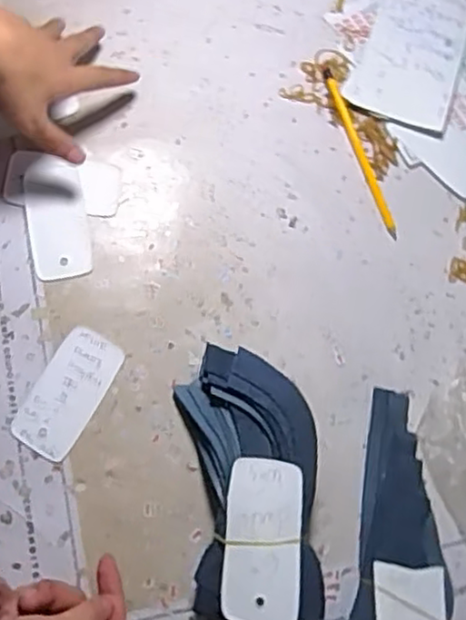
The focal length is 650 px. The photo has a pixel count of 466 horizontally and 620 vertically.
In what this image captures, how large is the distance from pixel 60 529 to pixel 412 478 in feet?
0.928

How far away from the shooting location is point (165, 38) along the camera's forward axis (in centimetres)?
61.4

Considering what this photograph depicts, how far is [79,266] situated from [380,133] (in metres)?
0.315

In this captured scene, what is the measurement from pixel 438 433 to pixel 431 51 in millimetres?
366

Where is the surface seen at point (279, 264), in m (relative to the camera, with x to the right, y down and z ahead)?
(0.039, -0.045, 0.596)

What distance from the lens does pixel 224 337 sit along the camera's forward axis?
57.3cm

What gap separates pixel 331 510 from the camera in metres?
0.558

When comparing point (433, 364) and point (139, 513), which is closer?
point (139, 513)

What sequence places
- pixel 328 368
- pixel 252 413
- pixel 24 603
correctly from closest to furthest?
1. pixel 24 603
2. pixel 252 413
3. pixel 328 368

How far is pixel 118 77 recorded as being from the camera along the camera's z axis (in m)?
0.546

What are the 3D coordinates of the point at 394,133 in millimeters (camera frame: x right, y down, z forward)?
(153, -173, 631)

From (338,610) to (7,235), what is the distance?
0.394m

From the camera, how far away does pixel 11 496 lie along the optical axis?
518 millimetres

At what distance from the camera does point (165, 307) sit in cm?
56.6

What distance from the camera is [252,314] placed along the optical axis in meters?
0.583

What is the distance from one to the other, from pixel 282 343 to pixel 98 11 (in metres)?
0.374

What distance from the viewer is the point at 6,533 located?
514 millimetres

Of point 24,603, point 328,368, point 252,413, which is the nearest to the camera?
point 24,603

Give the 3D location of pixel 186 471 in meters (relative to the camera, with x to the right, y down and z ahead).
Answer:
(-0.041, 0.124, 0.548)

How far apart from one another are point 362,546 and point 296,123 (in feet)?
1.199

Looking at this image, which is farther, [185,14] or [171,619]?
[185,14]

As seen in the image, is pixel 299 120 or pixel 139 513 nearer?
pixel 139 513

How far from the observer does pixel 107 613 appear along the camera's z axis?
1.620ft
